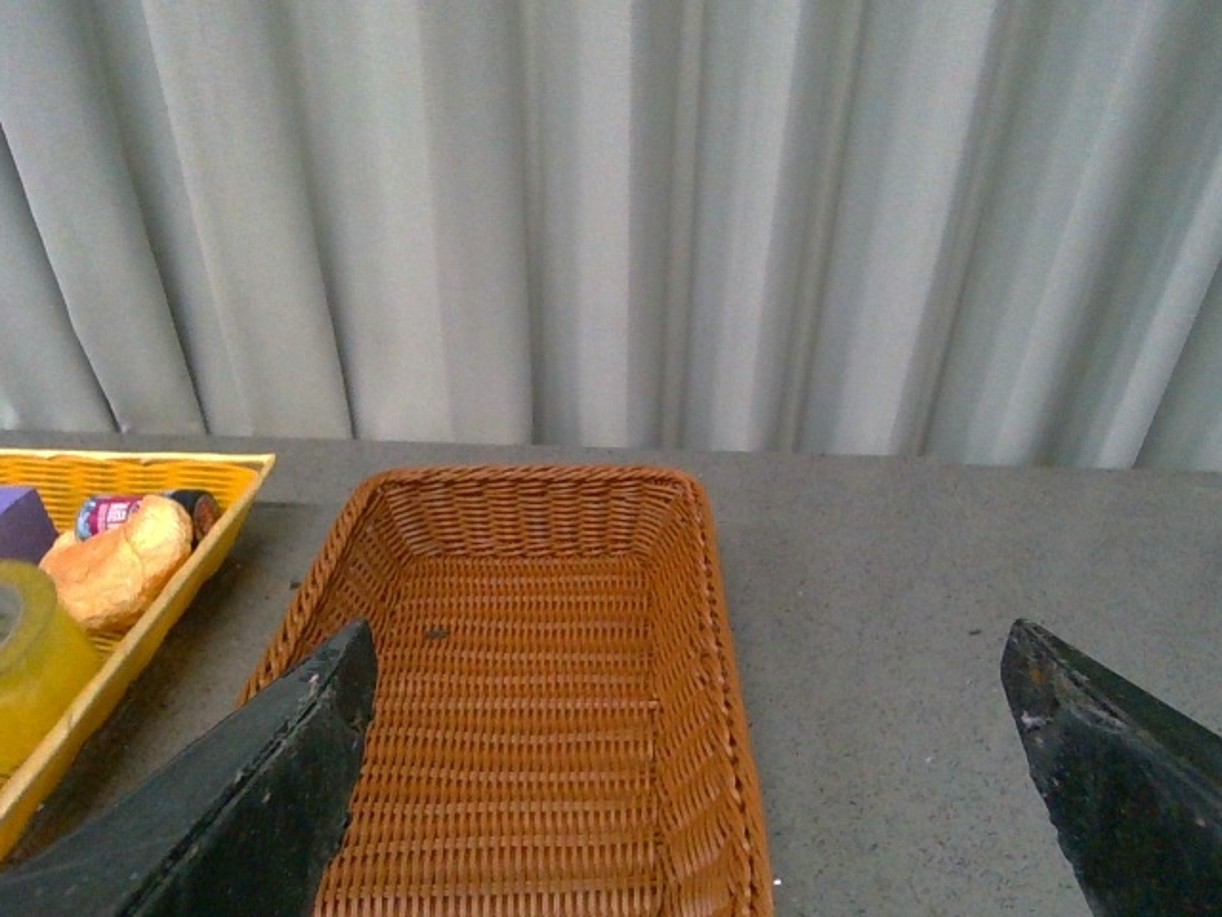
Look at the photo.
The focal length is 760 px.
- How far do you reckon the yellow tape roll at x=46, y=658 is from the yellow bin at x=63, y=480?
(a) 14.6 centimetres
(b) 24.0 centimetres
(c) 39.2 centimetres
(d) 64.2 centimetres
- b
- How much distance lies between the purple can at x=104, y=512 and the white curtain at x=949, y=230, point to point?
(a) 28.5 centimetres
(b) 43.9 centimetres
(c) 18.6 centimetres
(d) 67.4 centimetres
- d
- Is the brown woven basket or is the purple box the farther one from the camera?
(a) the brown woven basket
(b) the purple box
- b
